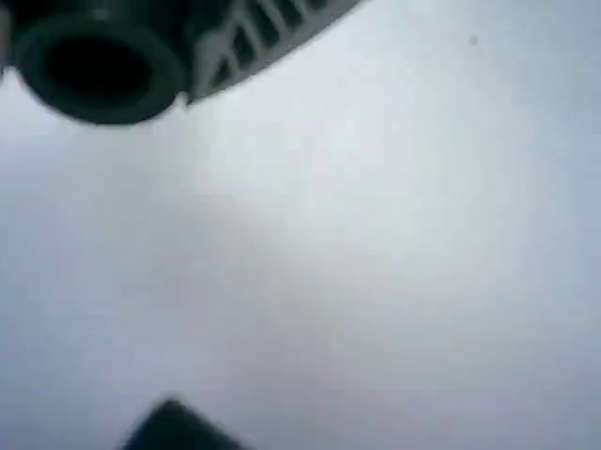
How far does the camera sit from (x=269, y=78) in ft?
0.423

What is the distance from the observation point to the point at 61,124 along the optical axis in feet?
0.457

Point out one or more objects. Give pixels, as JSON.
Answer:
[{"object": "sleeve", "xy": [95, 65]}]
